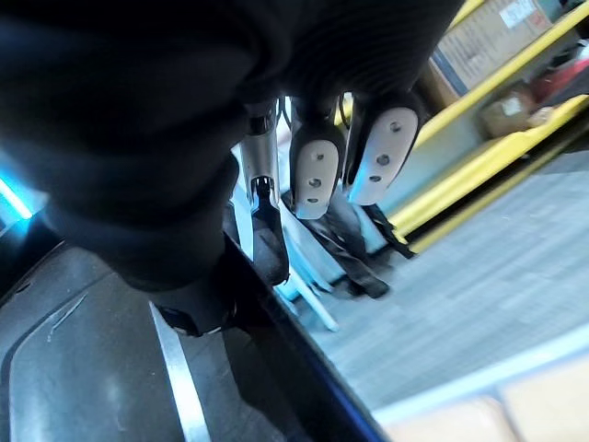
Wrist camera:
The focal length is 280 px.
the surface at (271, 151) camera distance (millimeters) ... 111
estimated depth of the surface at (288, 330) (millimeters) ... 80
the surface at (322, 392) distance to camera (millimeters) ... 74
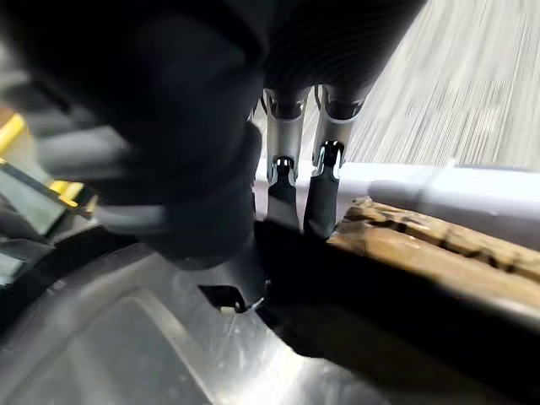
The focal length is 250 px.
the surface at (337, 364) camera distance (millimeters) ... 80
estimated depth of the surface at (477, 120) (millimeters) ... 595
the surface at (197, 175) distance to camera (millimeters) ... 60
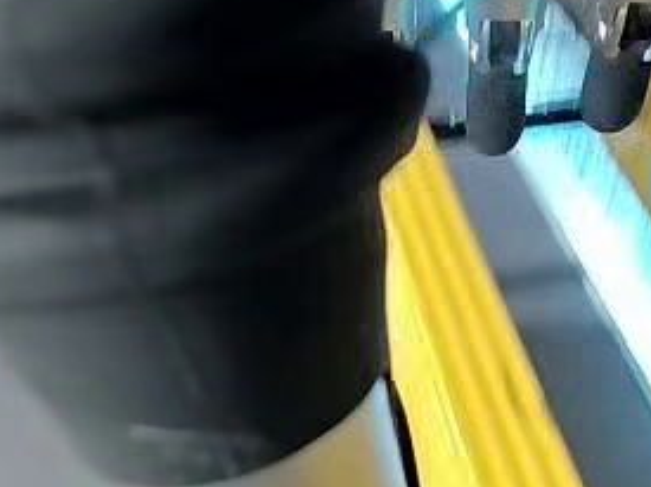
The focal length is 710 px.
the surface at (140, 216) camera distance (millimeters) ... 65
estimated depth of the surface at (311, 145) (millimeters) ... 64
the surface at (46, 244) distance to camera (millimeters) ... 66
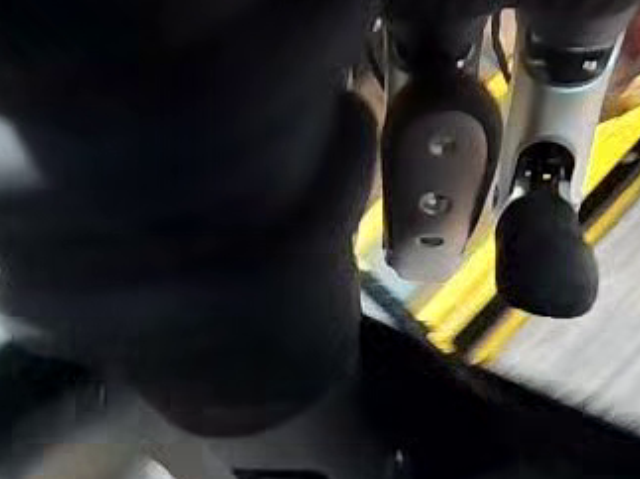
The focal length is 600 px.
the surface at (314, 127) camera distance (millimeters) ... 68
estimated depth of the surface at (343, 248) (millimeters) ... 81
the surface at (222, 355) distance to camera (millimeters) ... 75
